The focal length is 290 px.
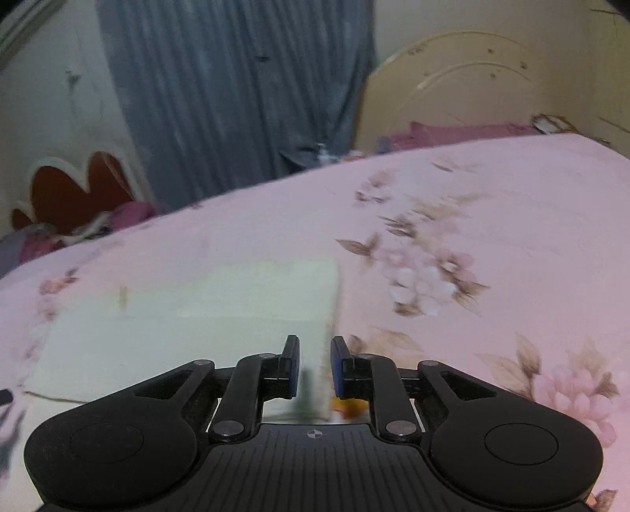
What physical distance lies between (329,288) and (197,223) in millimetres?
285

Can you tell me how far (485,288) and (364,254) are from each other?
0.427 feet

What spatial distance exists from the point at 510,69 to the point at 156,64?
6.428 feet

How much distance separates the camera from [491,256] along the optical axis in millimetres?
259

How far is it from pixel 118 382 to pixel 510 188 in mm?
549

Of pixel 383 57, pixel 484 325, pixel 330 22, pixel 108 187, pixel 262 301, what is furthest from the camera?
pixel 108 187

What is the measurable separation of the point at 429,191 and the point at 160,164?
150.0 centimetres

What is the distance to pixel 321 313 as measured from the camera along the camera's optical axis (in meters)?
0.26

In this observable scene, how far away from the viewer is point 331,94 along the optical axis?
1.26 m

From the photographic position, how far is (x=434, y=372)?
0.08m

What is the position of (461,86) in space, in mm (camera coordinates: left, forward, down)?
(-799, 1229, -1023)

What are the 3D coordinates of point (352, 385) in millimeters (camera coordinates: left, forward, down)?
(-12, 92, 38)

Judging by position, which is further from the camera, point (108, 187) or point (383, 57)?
point (108, 187)

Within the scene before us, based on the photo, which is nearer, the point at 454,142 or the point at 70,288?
the point at 70,288

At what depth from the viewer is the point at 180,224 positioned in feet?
1.50

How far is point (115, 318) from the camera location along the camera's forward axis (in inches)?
12.02

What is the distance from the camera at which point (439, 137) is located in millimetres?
1281

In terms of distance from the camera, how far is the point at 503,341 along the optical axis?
0.619ft

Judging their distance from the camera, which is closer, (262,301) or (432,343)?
(432,343)

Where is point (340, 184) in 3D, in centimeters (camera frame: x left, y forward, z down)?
(-3.6, 44.3, -13.7)

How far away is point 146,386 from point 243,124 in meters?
1.50

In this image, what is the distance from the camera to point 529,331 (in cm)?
18.7

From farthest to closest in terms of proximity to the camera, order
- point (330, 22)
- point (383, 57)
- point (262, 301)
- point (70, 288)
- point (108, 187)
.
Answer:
point (108, 187)
point (383, 57)
point (330, 22)
point (70, 288)
point (262, 301)
